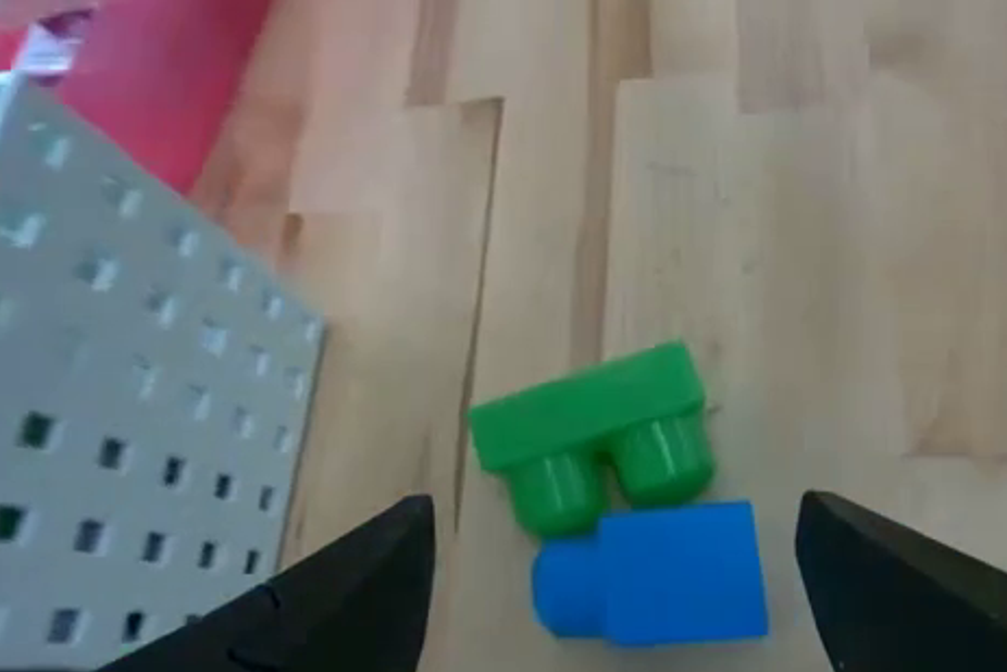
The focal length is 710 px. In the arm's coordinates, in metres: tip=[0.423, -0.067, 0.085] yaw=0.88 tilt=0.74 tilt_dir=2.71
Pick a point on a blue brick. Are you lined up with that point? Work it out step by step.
Blue brick: at (653, 579)
Where the gripper would land if lowered vertically: (662, 572)
Offset right in the picture ≈ -0.002 m
Offset up in the picture ≈ -0.001 m
Picture right, in the arm's axes = (cos(yaw), sin(yaw)) = (cos(0.88), sin(0.88)) = (0.637, 0.771)
Picture up, in the arm's axes = (-sin(yaw), cos(yaw)) = (-0.771, 0.637)
Move = offset right × picture right + offset up × picture up = -0.002 × (0.637, 0.771) + (-0.001) × (-0.771, 0.637) = (-0.001, -0.002) m
Goal = tip + move = (0.423, -0.067) + (-0.001, -0.002) = (0.422, -0.069) m
Distance to move = √((-0.001)² + (-0.002)²) = 0.002 m
Lined up (within 0.02 m)? 0.002 < 0.02, so yes
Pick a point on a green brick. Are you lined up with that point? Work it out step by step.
Green brick: at (592, 438)
Where the gripper would land if lowered vertically: (662, 572)
Offset right in the picture ≈ -0.016 m
Offset up in the picture ≈ 0.035 m
Picture right, in the arm's axes = (cos(yaw), sin(yaw)) = (cos(0.88), sin(0.88)) = (0.637, 0.771)
Picture up, in the arm's axes = (-sin(yaw), cos(yaw)) = (-0.771, 0.637)
Move = offset right × picture right + offset up × picture up = -0.016 × (0.637, 0.771) + 0.035 × (-0.771, 0.637) = (-0.037, 0.010) m
Goal = tip + move = (0.423, -0.067) + (-0.037, 0.010) = (0.386, -0.057) m
Distance to move = √((-0.037)² + 0.010²) = 0.038 m
Lined up (within 0.02 m)? 0.038 ≥ 0.02, so no
